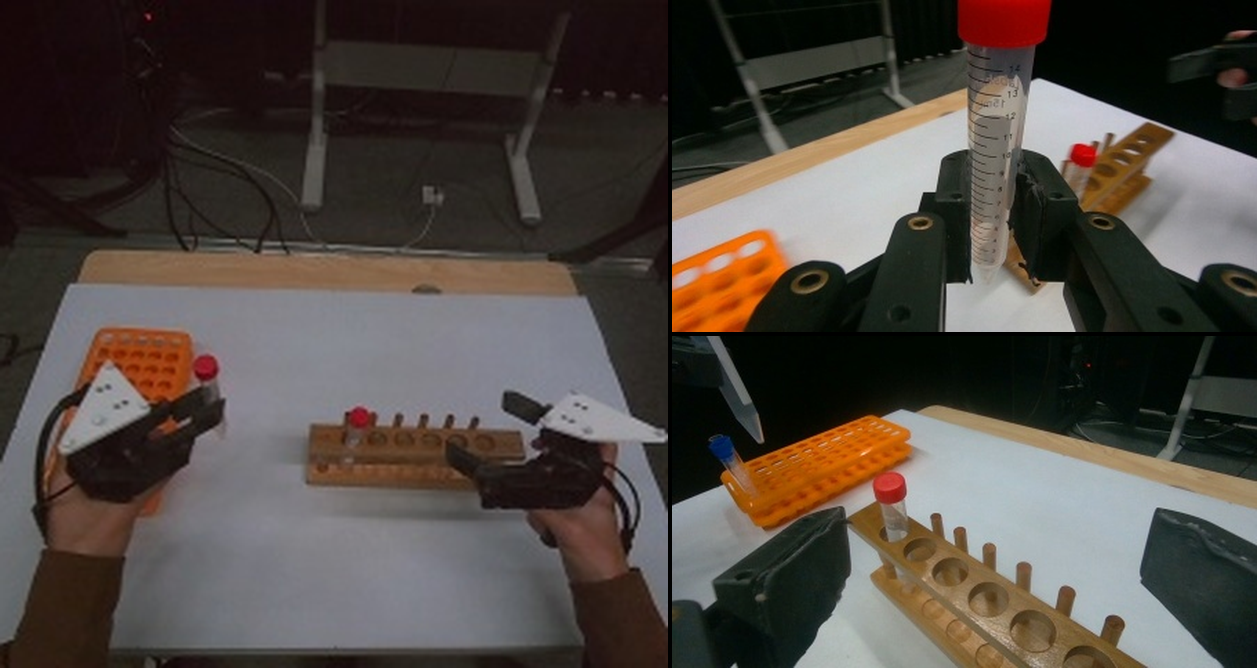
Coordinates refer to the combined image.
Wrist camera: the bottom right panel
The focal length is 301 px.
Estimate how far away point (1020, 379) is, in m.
1.516
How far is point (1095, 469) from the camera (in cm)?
41.0
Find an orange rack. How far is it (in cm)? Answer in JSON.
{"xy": [823, 460], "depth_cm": 40.7}
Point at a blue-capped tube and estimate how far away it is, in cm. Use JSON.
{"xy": [728, 464], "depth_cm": 31.9}
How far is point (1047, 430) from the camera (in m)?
1.680
